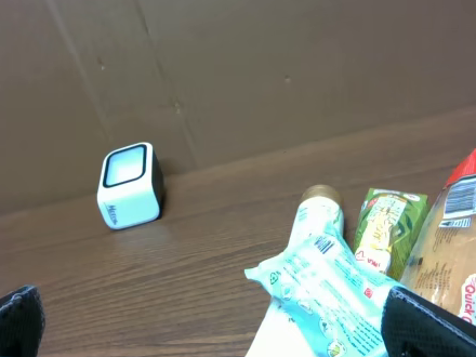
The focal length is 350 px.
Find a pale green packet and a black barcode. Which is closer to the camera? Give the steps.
Pale green packet: pixel (330, 292), depth ≈ 23.6 cm
Black barcode: pixel (463, 201), depth ≈ 29.2 cm
Compare the depths: 23.6 < 29.2
Closer: pale green packet
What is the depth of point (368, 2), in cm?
49.9
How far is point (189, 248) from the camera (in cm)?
44.1
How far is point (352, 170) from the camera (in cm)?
48.4
